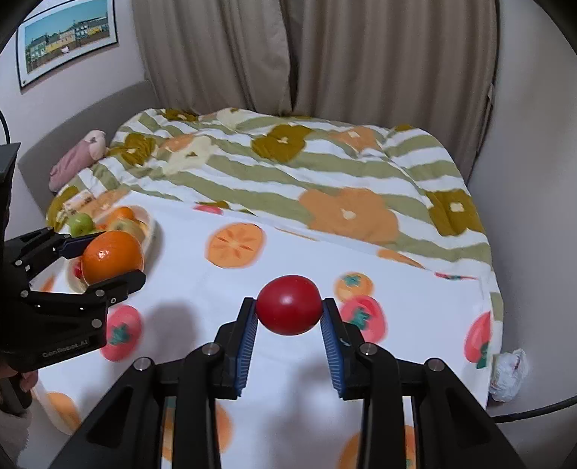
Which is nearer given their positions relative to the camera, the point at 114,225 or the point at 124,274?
the point at 124,274

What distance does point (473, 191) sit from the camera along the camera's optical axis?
3.014ft

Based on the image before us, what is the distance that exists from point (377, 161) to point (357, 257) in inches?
21.12

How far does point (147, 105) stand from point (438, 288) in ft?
5.997

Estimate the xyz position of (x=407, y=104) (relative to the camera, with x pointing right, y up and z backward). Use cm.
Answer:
(61.0, 67.5, -93.0)

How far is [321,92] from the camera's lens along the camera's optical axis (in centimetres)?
105.0

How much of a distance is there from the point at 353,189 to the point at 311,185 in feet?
0.425

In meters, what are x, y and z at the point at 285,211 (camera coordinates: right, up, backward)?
(-0.007, 0.060, -0.617)

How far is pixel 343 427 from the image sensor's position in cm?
15.5

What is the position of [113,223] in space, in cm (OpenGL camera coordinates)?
(-25.6, 2.0, -26.6)

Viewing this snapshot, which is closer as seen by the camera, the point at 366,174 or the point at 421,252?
the point at 421,252

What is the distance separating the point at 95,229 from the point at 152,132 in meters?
1.064

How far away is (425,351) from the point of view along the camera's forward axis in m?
0.199

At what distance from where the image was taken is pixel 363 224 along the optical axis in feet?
1.875

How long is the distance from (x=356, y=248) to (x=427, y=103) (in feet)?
3.562

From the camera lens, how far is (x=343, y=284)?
268 millimetres

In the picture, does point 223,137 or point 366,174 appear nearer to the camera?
point 366,174

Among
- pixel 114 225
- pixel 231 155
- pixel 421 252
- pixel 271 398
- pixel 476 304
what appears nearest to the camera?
pixel 271 398

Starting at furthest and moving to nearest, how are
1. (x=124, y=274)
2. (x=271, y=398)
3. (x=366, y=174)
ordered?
(x=366, y=174) → (x=271, y=398) → (x=124, y=274)

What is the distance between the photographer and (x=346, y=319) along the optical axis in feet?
0.777

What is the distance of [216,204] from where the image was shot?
691mm

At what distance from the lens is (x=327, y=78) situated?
984 mm

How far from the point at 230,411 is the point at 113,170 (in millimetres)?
1120
